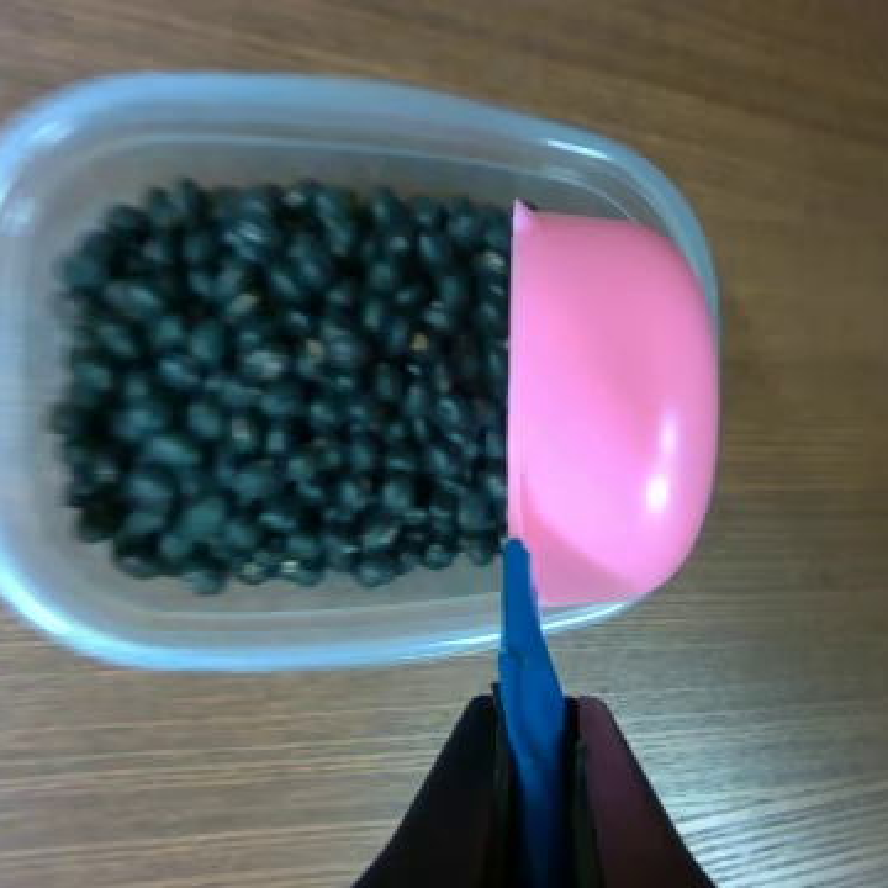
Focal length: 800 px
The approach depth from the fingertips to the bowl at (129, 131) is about 8.8 cm.
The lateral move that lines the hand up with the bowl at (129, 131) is 7.8 cm left.
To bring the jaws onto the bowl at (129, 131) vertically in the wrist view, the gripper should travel 6.2 cm up.
